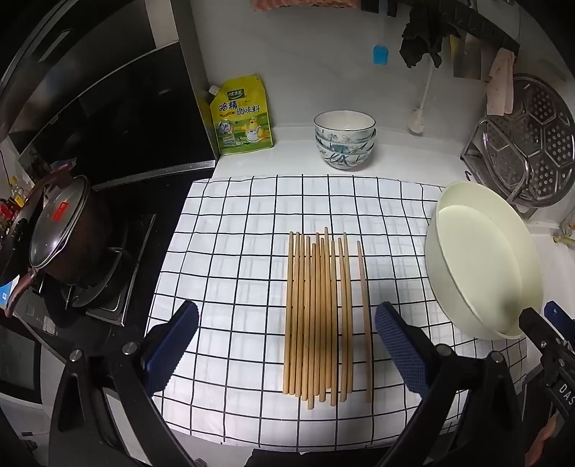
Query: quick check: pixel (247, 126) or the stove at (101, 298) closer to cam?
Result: The stove at (101, 298)
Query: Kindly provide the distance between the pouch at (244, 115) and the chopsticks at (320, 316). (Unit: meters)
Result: About 0.43 m
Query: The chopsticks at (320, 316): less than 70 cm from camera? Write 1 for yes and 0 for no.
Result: 1
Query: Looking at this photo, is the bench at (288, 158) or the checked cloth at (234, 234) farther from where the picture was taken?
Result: The bench
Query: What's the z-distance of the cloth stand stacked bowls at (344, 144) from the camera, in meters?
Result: About 0.35 m
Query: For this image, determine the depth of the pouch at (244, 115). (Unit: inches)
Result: About 17 in
